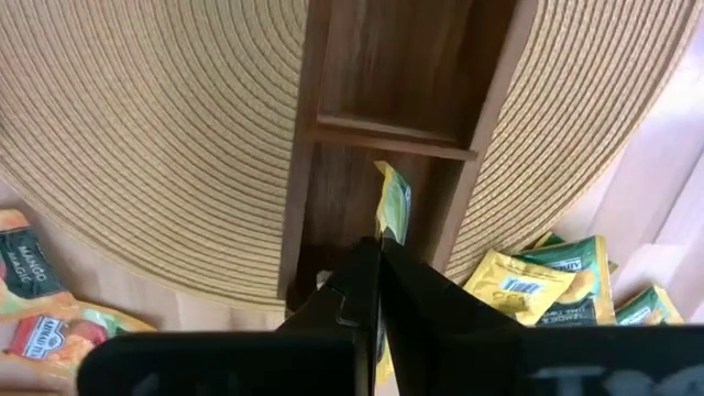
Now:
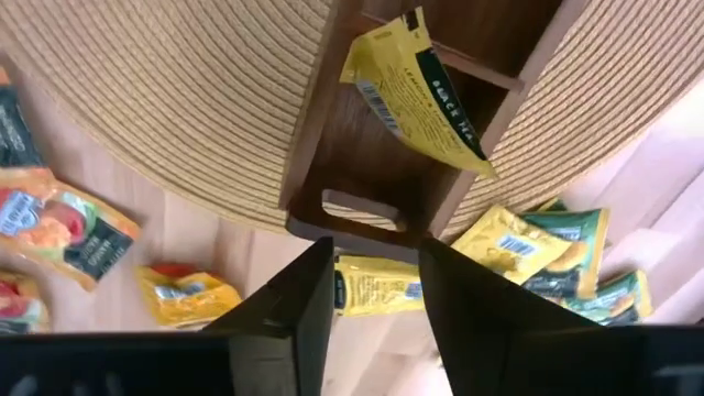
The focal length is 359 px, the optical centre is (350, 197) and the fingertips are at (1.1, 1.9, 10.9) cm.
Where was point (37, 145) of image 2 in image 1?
[57, 273]
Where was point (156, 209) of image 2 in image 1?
[170, 310]
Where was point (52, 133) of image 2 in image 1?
[68, 259]
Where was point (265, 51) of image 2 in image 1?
[246, 156]
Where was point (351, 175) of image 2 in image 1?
[343, 252]
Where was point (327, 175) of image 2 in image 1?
[318, 255]
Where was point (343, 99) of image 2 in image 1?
[322, 184]
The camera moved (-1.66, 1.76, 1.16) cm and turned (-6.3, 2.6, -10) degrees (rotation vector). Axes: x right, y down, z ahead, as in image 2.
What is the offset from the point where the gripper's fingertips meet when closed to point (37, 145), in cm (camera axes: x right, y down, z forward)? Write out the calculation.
Same point in image 1: (57, 273)
Lens distortion: small
Corrected for the turn = (57, 273) rotated by (6.3, -2.6, 10) degrees = (26, 180)
Shift in y = 180 − 145 = 35 px
Pixels from centre = 180 − 197 = -17 px
Depth = (focal length × move down − pixels from centre × move ahead) ÷ shift = (359 × 1.76 − (-17) × 1.16) ÷ 35 = (631.84 − (-19.72)) ÷ 35 = 651.56 ÷ 35 = 18.6 cm
Right of the camera ≈ -16.5 cm
Down from the camera ≈ -2.7 cm
From the fingertips = (right, down, depth) − fingertips = (-16.5, -2.7, 18.6) − (1.1, 1.9, 10.9) = (-17.6, -4.6, 7.7) cm
If I closed now, would that point be between the fingertips? no
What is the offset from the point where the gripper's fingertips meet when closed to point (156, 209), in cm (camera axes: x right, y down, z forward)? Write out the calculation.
Same point in image 1: (170, 310)
Lens distortion: small
Corrected for the turn = (170, 310) rotated by (6.3, -2.6, 10) degrees = (140, 236)
Shift in y = 236 − 209 = 27 px
Pixels from centre = 236 − 197 = 39 px
Depth = (focal length × move down − pixels from centre × move ahead) ÷ shift = (359 × 1.76 − 39 × 1.16) ÷ 27 = (631.84 − 45.24) ÷ 27 = 586.6 ÷ 27 = 21.7 cm
Right of the camera ≈ -11.9 cm
Down from the camera ≈ 0.7 cm
From the fingertips = (right, down, depth) − fingertips = (-11.9, 0.7, 21.7) − (1.1, 1.9, 10.9) = (-13.0, -1.2, 10.8) cm
If I closed now, would that point be between the fingertips? no
